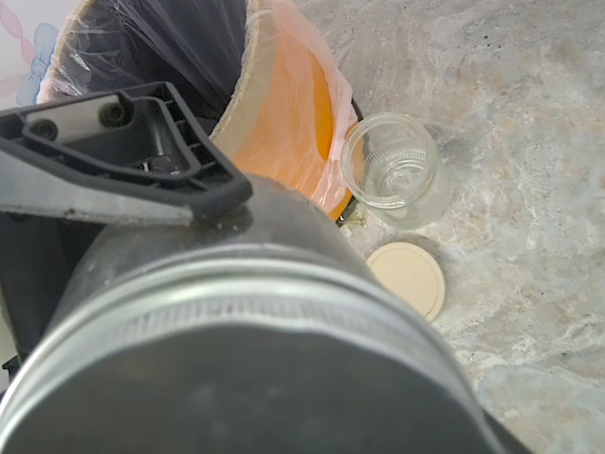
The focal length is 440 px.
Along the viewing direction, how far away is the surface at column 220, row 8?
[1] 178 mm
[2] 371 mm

[2]

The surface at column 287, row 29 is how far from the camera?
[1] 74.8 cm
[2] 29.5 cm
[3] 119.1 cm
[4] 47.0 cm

[2]

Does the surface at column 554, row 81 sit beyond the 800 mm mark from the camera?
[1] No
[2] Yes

[1]

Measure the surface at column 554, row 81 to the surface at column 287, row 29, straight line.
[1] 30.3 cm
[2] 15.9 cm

[1]

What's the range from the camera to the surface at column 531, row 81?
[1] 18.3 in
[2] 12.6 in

[1]

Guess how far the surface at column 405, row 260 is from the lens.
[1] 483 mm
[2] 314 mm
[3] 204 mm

[1]

